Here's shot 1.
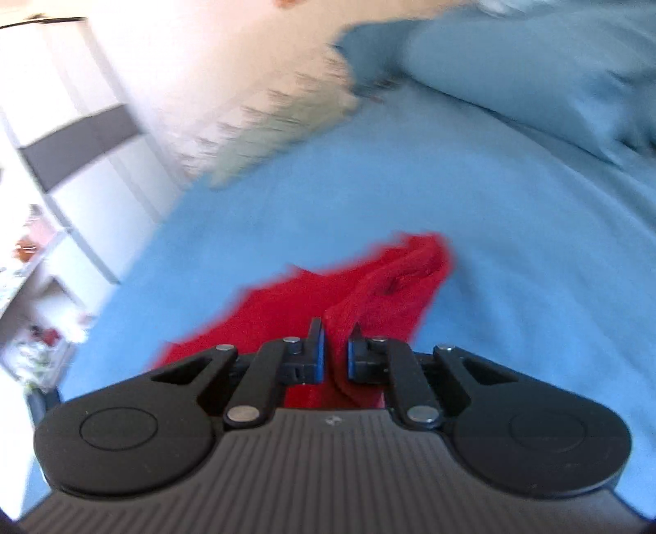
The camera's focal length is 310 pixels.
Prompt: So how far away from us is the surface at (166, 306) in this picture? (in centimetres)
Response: about 56.4 centimeters

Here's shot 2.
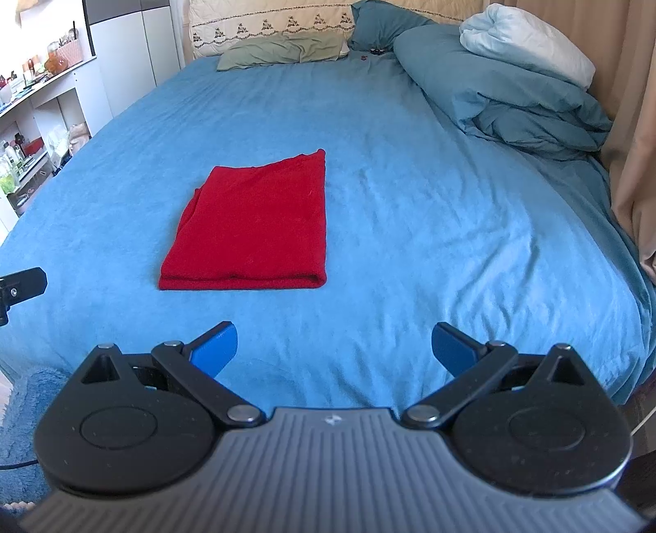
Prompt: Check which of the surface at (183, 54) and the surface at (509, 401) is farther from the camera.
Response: the surface at (183, 54)

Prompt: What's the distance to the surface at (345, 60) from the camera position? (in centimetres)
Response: about 120.8 centimeters

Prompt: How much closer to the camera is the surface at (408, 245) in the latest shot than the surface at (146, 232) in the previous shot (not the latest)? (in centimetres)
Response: 83.7 centimeters

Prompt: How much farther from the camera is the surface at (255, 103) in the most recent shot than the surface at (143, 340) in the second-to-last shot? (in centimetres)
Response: 36.1 centimeters

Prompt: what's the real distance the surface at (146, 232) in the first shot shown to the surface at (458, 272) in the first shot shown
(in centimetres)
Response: about 144.2 centimeters

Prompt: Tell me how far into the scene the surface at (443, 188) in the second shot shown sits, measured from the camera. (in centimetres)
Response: about 54.0 centimeters

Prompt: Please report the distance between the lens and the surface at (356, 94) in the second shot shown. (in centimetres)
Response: about 87.6 centimeters

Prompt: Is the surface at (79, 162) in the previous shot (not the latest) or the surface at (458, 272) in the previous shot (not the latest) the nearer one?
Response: the surface at (458, 272) in the previous shot (not the latest)

